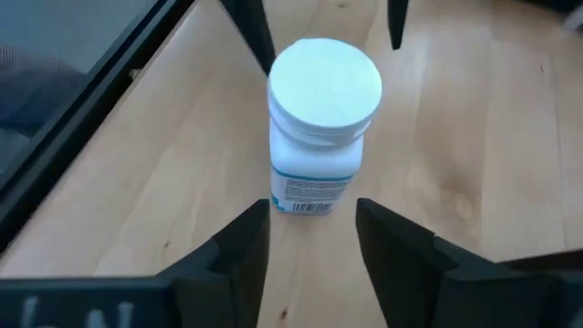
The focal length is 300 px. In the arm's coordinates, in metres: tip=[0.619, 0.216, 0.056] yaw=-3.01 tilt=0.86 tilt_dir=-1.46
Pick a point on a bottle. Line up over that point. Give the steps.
Bottle: at (318, 137)
Where the gripper would land: (306, 248)
Offset right in the picture ~ -0.003 m
Offset up in the picture ~ 0.016 m
Picture right, in the arm's axes = (cos(yaw), sin(yaw)) = (cos(-3.01), sin(-3.01)) = (-0.991, -0.131)
Picture up, in the arm's axes = (-sin(yaw), cos(yaw)) = (0.131, -0.991)
Move = offset right * picture right + offset up * picture up = -0.003 * (-0.991, -0.131) + 0.016 * (0.131, -0.991) = (0.005, -0.015) m
Goal = tip + move = (0.619, 0.216) + (0.005, -0.015) = (0.624, 0.201) m
Length of the move = sqrt(0.005**2 + (-0.015)**2) = 0.016 m
Lined up to begin with (within 0.02 m)? 0.016 < 0.02, so yes
